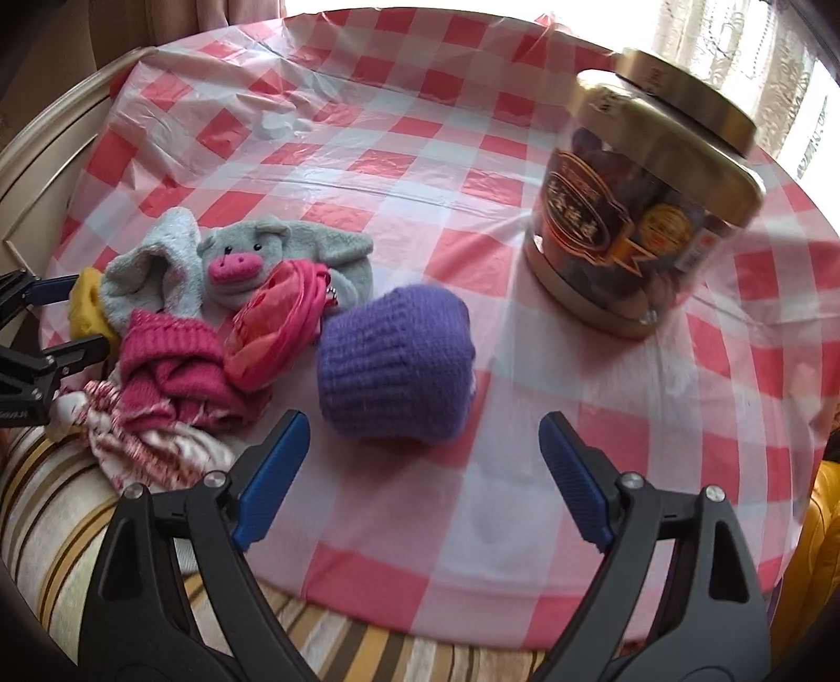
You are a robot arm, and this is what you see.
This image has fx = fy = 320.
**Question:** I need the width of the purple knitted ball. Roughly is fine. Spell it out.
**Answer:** Six centimetres

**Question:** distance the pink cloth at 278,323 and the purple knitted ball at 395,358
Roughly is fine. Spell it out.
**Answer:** Five centimetres

